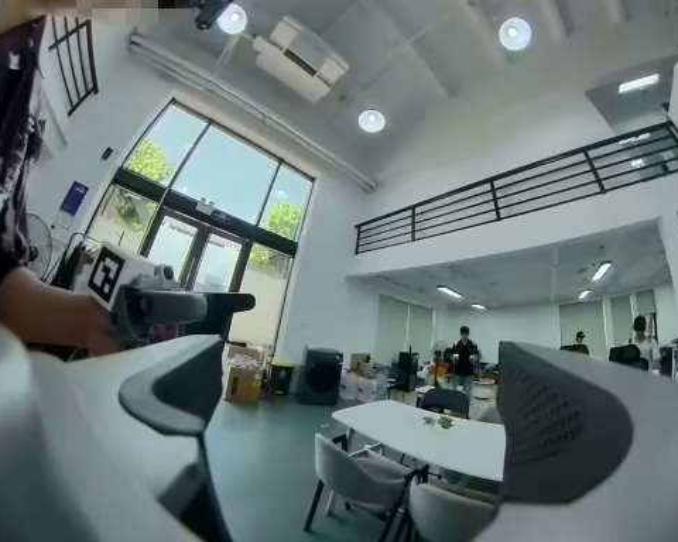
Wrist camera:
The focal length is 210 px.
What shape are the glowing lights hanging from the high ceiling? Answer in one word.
Round
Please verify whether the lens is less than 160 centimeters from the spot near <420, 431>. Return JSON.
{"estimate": true}
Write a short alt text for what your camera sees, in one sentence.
A bright, high-ceilinged room with tall windows, a balcony railing and people in the background.
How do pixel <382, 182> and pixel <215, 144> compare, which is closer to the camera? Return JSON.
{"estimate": "pixel <215, 144>"}
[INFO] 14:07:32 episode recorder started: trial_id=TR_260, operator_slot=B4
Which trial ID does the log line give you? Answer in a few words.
TR_260
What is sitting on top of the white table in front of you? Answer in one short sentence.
A small green plant is on the white table.
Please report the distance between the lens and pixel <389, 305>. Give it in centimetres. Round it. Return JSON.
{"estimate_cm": 621}
